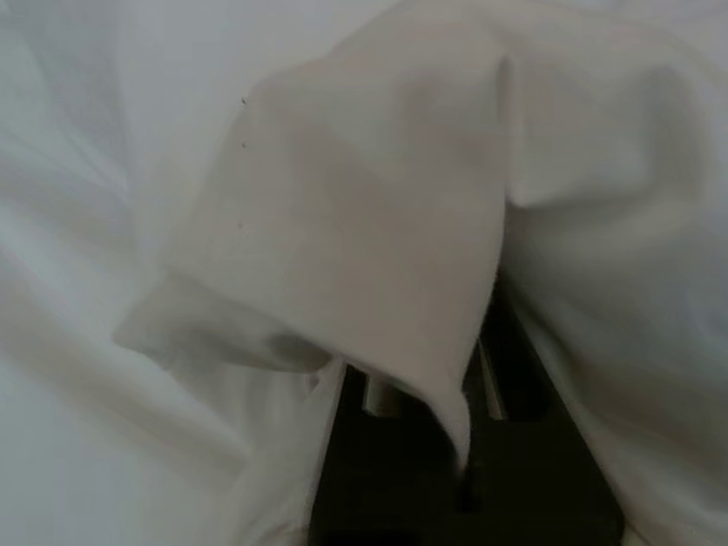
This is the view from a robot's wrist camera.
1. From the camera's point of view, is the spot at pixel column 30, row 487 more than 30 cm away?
No.
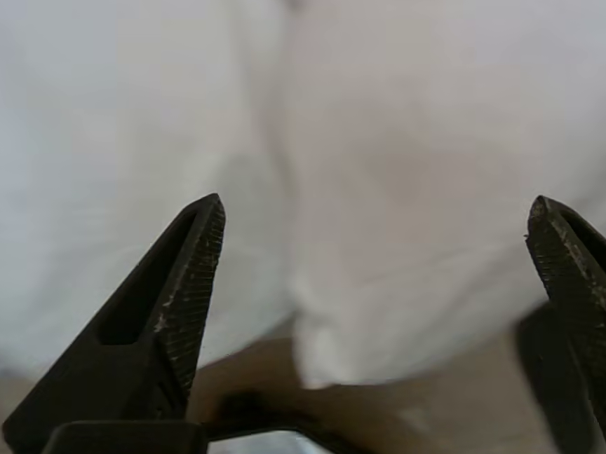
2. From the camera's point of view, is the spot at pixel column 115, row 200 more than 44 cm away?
No.
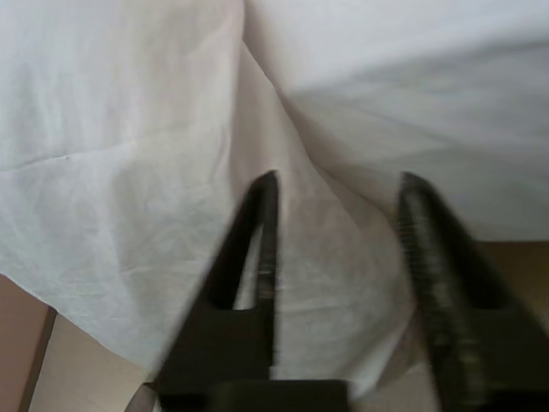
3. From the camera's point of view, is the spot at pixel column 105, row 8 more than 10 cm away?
Yes.
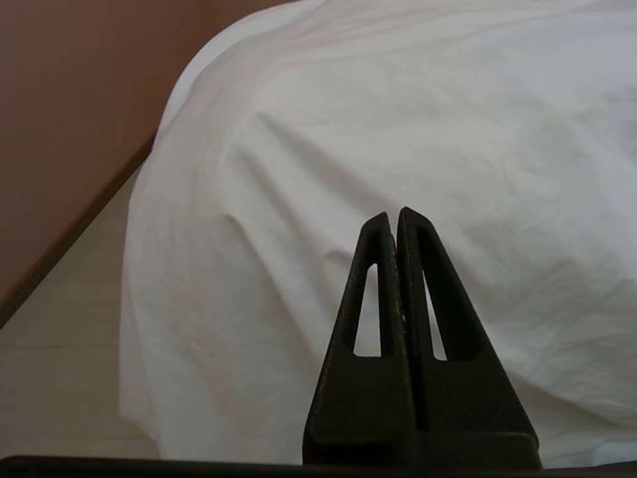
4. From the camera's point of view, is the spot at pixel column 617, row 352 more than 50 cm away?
No.
